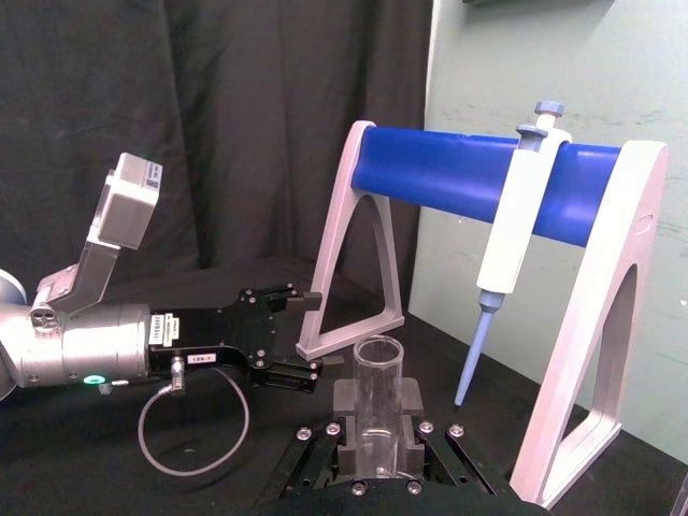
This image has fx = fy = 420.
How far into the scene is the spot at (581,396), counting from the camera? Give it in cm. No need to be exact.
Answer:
79 centimeters
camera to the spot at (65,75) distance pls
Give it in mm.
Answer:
581 millimeters
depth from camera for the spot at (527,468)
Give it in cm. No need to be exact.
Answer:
31 centimeters
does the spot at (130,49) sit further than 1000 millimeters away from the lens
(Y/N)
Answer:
N
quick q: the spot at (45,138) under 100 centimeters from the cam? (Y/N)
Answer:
Y
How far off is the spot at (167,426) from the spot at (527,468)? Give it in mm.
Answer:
319 millimeters
